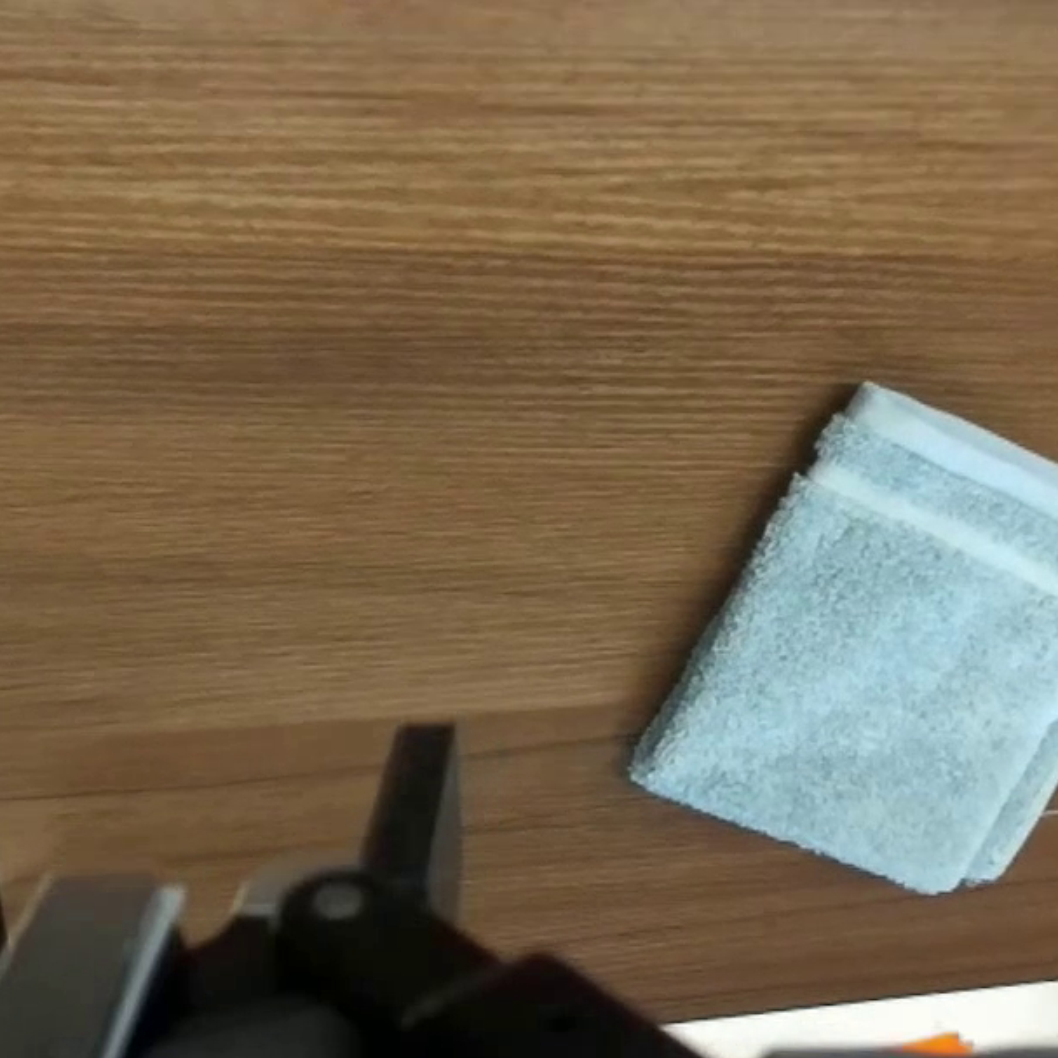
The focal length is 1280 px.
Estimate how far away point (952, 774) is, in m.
0.530
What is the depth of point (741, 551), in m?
0.482
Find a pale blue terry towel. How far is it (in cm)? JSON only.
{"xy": [956, 590], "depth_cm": 48.9}
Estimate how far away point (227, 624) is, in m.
0.458
